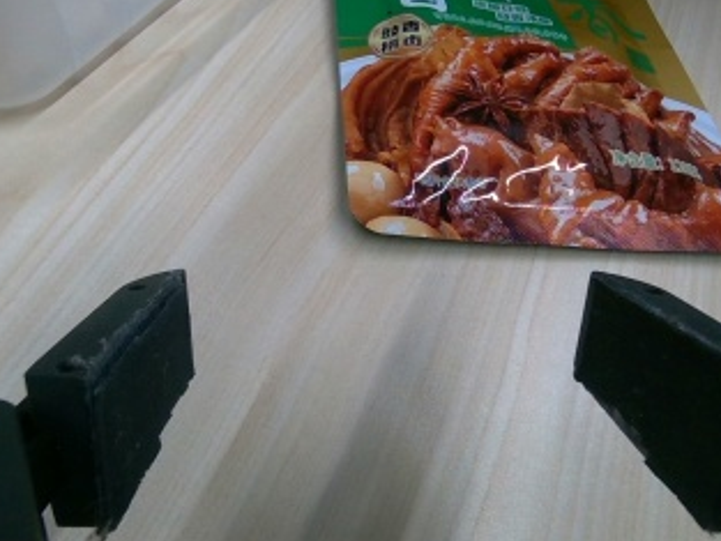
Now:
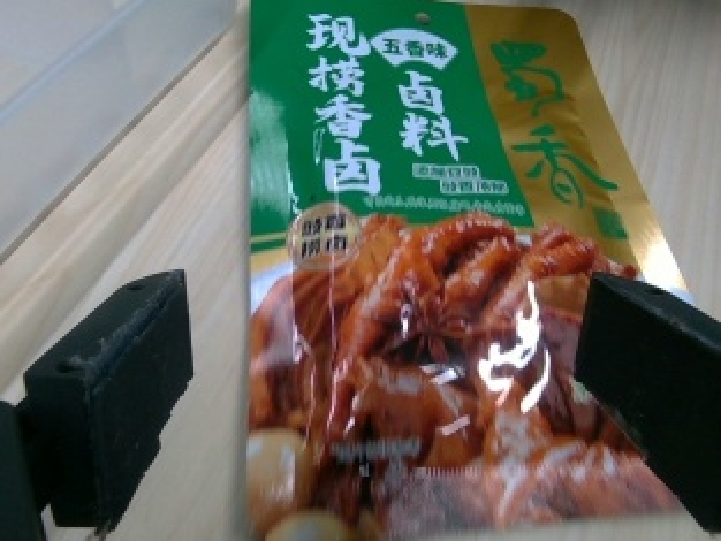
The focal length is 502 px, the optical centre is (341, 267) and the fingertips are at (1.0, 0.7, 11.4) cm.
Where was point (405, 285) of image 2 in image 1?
[471, 73]
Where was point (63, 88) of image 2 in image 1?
out of view
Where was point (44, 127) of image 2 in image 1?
out of view
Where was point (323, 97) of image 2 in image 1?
out of view
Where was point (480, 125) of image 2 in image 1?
out of view
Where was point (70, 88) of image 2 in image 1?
out of view
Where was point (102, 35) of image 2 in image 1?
out of view
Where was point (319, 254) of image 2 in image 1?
[397, 48]
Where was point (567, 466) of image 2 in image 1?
[608, 212]
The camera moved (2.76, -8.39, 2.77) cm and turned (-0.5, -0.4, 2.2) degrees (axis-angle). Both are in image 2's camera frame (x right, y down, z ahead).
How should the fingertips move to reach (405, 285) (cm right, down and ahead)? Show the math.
In image 1: (471, 73)
Lens distortion: small
With the camera's turn undone = (471, 73) rotated by (0.5, 0.4, -2.2) degrees = (468, 63)
Disparity in y = 63 - 285 = -222 px
Pixels from centre = 63 - 267 = -204 px
Depth = (focal length × move down - pixels from centre × move ahead) / disparity = (502 × (-8.39) - (-204) × 2.77) / (-222) = (-4211.78 - (-565.08)) / (-222) = -3646.7 / (-222) = 16.4 cm
Right of the camera = (x - centre x) × depth / focal length = (405 - 341) × 16.4 / 502 = 2.1 cm
Down from the camera = (y - centre y) × depth / focal length = (285 - 267) × 16.4 / 502 = 0.6 cm
Offset = (right, down, depth) - fingertips = (2.1, 0.6, 16.4) - (1.0, 0.7, 11.4) = (1.1, -0.1, 5.0) cm
Between the fingers? no
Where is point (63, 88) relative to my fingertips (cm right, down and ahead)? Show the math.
In image 1: out of view, so can't triangulate
Depth ≈ 14.6 cm
Right of the camera = (x - centre x) × depth / focal length = (63 - 341) × 14.6 / 502 = -8.1 cm
Down from the camera = (y - centre y) × depth / focal length = (88 - 267) × 14.6 / 502 = -5.2 cm
Offset = (right, down, depth) - fingertips = (-8.1, -5.2, 14.6) - (1.0, 0.7, 11.4) = (-9.1, -5.9, 3.2) cm
Between the fingers? no
